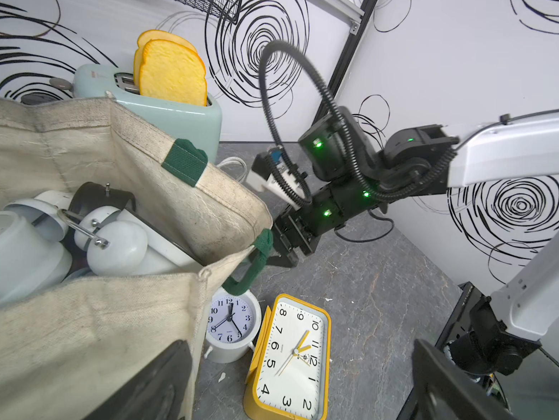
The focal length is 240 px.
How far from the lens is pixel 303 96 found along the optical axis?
856mm

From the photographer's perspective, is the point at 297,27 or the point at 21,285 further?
the point at 297,27

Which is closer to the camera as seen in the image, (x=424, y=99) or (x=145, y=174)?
(x=145, y=174)

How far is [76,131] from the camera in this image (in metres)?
0.28

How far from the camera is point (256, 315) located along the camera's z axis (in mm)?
343

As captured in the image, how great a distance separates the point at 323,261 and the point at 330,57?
26.39 inches

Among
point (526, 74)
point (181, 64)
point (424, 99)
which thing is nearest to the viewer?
point (181, 64)

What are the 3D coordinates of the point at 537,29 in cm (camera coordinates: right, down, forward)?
(57.0, -37.5, 47.9)

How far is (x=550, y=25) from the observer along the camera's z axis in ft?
1.52

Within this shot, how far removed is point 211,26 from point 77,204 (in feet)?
1.61

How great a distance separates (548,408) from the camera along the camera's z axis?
42.7 centimetres

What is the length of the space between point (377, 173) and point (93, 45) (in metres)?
0.58

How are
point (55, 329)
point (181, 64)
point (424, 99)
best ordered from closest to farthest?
point (55, 329) → point (181, 64) → point (424, 99)

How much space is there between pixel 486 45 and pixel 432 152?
1.869ft

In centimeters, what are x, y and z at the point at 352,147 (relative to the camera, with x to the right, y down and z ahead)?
(8.2, -6.5, 26.1)

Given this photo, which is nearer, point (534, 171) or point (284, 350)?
point (534, 171)

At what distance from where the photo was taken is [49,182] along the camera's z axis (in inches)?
12.02

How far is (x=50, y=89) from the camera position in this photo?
19.70 inches

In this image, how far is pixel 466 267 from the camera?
2.130 feet

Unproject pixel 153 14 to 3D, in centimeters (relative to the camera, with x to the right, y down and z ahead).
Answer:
(-25.1, -37.0, 51.2)

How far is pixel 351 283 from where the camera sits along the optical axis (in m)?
0.50

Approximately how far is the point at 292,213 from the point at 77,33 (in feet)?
1.68

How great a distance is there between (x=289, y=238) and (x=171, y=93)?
328 millimetres
